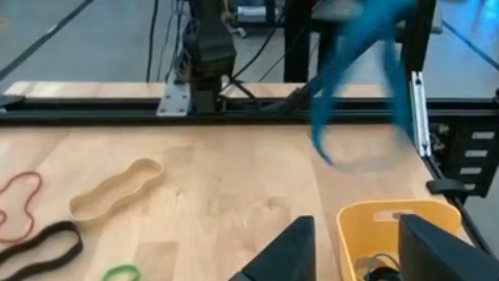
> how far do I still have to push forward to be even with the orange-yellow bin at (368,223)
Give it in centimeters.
33.7 cm
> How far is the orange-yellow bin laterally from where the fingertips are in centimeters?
5.0 cm right
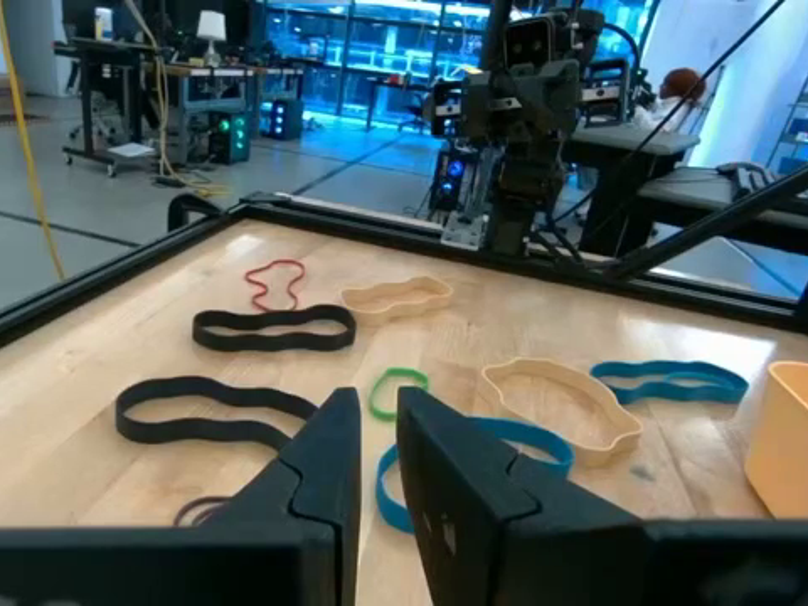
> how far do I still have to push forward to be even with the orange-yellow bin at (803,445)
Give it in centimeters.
17.4 cm
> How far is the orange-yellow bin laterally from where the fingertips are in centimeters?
27.0 cm right
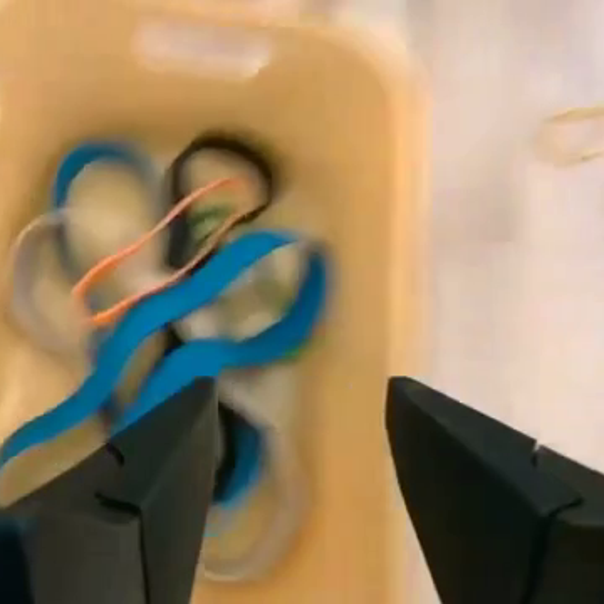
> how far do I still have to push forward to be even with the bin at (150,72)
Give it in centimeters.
11.9 cm
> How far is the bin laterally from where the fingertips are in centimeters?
4.6 cm left
